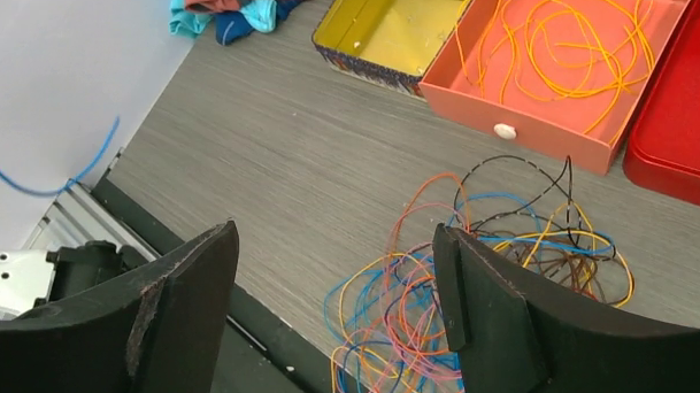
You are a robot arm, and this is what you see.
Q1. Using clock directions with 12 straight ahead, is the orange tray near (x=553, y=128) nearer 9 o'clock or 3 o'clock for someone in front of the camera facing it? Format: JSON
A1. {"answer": "9 o'clock"}

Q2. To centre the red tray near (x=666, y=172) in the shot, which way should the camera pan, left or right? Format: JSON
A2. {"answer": "right"}

